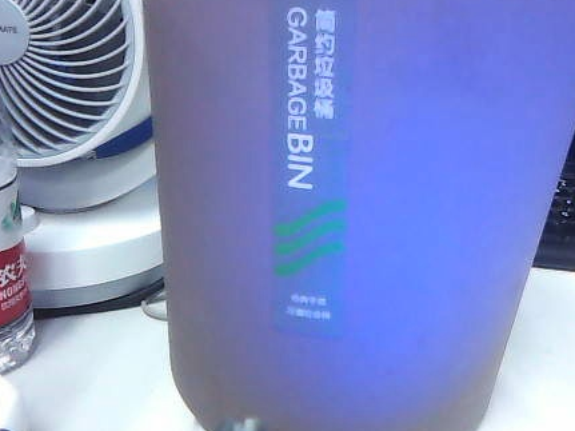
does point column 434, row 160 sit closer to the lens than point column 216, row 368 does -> yes
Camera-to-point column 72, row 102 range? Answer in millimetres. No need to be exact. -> around 395 millimetres
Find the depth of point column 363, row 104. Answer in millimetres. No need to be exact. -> around 179 millimetres
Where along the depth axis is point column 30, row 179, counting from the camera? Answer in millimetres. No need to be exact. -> around 431 millimetres
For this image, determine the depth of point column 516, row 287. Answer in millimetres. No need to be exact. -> around 246 millimetres
